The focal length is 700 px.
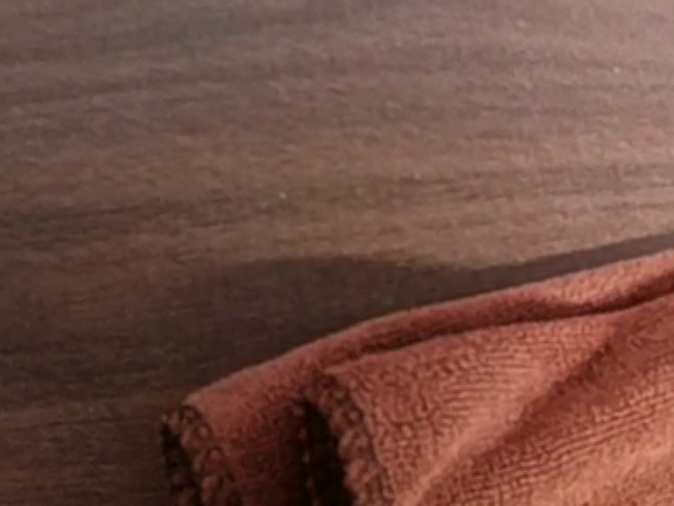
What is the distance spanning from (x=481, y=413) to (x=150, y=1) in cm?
11.1

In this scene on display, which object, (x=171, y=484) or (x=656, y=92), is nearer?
(x=171, y=484)

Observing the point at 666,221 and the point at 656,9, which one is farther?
the point at 656,9

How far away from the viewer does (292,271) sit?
0.14 meters

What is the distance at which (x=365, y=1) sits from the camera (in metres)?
0.16

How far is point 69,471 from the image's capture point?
11.7 centimetres

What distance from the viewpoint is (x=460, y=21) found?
0.17 meters

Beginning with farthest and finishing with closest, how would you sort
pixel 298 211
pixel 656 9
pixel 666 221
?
1. pixel 656 9
2. pixel 666 221
3. pixel 298 211

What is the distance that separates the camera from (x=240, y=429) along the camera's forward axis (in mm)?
109

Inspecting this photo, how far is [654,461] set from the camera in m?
0.13

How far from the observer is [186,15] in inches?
5.80

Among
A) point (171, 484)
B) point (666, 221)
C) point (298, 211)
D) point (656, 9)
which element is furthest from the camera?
point (656, 9)

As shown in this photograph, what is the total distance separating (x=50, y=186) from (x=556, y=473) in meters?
0.11

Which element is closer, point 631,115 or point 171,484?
point 171,484

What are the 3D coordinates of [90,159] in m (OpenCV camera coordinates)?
(-0.049, -0.018, 0.133)

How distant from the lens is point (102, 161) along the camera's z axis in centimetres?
13.3

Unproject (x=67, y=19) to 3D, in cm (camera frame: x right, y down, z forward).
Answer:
(-5.9, -4.9, 13.8)

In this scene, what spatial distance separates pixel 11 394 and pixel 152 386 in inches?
1.04

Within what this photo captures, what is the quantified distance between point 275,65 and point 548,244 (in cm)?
7.6

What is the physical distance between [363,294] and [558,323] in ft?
0.13

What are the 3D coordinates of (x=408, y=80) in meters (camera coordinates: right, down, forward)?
(0.017, -0.041, 0.162)

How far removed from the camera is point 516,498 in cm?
11.8
